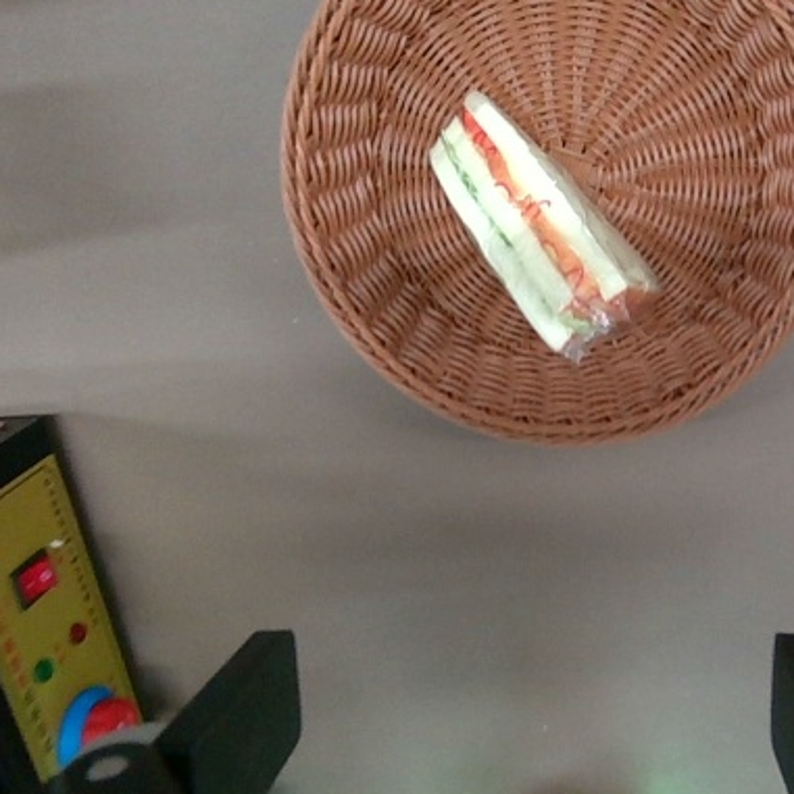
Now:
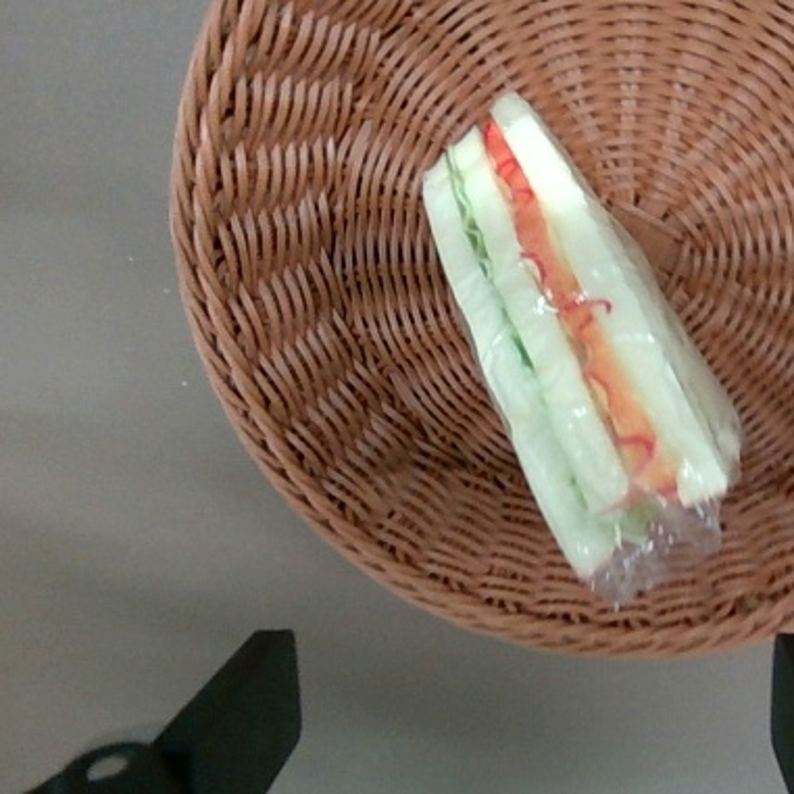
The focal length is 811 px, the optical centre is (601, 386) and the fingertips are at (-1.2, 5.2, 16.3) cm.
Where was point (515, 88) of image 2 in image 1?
[476, 87]
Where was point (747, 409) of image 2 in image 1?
[663, 268]
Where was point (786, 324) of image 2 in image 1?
[675, 207]
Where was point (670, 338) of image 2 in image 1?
[588, 216]
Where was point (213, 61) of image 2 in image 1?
[297, 103]
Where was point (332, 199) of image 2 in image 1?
[374, 178]
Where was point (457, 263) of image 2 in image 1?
[459, 198]
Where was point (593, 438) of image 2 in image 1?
[550, 274]
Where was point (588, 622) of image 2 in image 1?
[582, 422]
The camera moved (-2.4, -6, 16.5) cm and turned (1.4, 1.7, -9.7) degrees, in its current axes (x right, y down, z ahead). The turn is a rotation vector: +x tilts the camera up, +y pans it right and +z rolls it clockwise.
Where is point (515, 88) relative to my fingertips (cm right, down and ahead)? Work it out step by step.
Same point in image 1: (476, 87)
Lens distortion: small
Corrected for the turn = (476, 87) rotated by (-1.4, -1.7, 9.7) degrees = (503, 89)
Shift in x = 503 - 515 = -12 px
Pixels from centre = 503 - 601 = -98 px
Depth = (focal length * move right - pixels from centre * move ahead) / shift = (811 * (-2.4) - (-98) * 16.5) / (-12) = (-1946.4 - (-1617)) / (-12) = -329.4 / (-12) = 27.4 cm
Right of the camera = (x - centre x) * depth / focal length = (515 - 601) * 27.4 / 811 = -2.9 cm
Down from the camera = (y - centre y) * depth / focal length = (88 - 386) * 27.4 / 811 = -10.1 cm
From the fingertips = (right, down, depth) - fingertips = (-2.9, -10.1, 27.4) - (-1.2, 5.2, 16.3) = (-1.7, -15.3, 11.1) cm
Would the fingertips close on that exact spot? no
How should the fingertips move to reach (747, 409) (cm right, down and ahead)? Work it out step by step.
Same point in image 1: (663, 268)
Lens distortion: small
Corrected for the turn = (663, 268) rotated by (-1.4, -1.7, 9.7) degrees = (656, 298)
Shift in y = 298 - 409 = -111 px
Pixels from centre = 298 - 386 = -88 px
Depth = (focal length * move down - pixels from centre * move ahead) / shift = (811 * (-6) - (-88) * 16.5) / (-111) = (-4866 - (-1452)) / (-111) = -3414 / (-111) = 30.8 cm
Right of the camera = (x - centre x) * depth / focal length = (747 - 601) * 30.8 / 811 = 5.5 cm
Down from the camera = (y - centre y) * depth / focal length = (409 - 386) * 30.8 / 811 = 0.9 cm
From the fingertips = (right, down, depth) - fingertips = (5.5, 0.9, 30.8) - (-1.2, 5.2, 16.3) = (6.7, -4.3, 14.5) cm
Would the fingertips close on that exact spot? no
